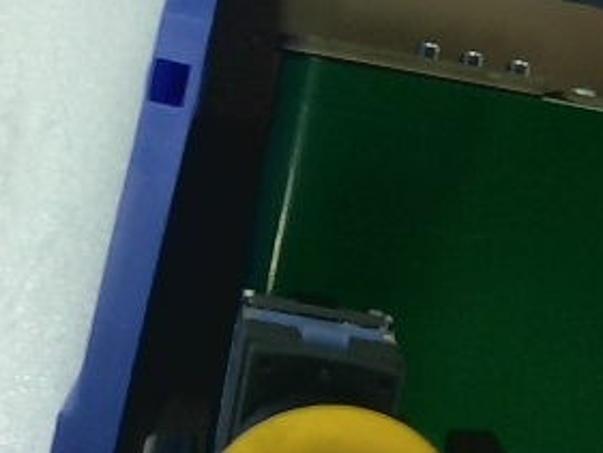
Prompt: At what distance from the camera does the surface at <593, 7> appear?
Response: about 37.0 cm

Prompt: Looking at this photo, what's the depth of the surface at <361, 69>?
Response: about 29.4 cm

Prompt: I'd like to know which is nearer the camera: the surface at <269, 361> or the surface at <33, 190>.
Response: the surface at <269, 361>

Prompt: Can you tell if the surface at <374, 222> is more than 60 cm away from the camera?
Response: no

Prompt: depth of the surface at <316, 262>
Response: about 30.1 cm

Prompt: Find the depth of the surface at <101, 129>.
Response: about 33.0 cm

